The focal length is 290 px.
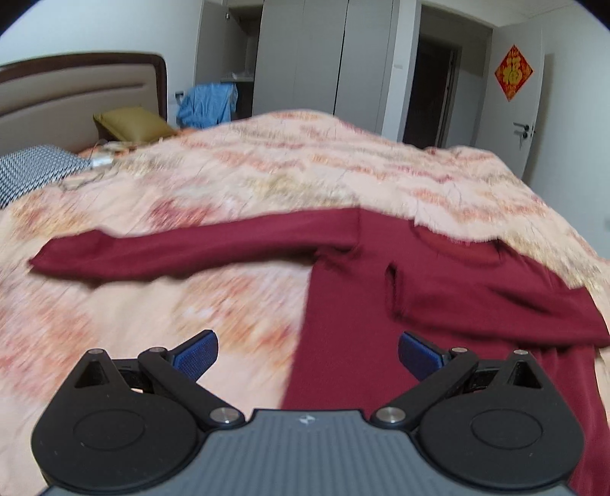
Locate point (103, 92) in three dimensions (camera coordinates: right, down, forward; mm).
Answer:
(-1126, -938, 1023)

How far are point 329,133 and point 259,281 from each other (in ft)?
3.882

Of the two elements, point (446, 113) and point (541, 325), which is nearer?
point (541, 325)

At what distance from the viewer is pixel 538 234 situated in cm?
53.4

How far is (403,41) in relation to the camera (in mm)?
1959

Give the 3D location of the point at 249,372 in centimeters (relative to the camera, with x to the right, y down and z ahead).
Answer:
(-4.5, 8.2, 20.1)

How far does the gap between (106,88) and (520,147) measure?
2895 mm

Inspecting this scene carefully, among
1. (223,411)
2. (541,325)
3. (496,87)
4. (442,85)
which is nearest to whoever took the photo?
(223,411)

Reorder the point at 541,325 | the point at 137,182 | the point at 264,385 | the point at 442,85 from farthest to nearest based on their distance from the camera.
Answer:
the point at 442,85
the point at 137,182
the point at 541,325
the point at 264,385

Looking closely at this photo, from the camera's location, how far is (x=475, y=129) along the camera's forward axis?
92.98 inches

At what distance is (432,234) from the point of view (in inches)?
17.62

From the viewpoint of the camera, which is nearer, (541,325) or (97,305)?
(97,305)

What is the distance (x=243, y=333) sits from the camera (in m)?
0.230

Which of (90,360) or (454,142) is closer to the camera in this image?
(90,360)

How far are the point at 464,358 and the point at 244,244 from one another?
266 millimetres

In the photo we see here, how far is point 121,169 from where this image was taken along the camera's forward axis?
0.555 metres

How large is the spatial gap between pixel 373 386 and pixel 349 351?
0.037 metres

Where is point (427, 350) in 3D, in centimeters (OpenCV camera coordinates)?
(5.0, 3.6, 10.8)

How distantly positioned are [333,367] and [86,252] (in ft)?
1.051

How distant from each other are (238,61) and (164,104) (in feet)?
5.512

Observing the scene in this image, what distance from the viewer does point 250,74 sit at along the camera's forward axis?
8.339 feet

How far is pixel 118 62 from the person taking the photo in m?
1.053

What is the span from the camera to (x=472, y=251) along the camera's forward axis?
0.420 m
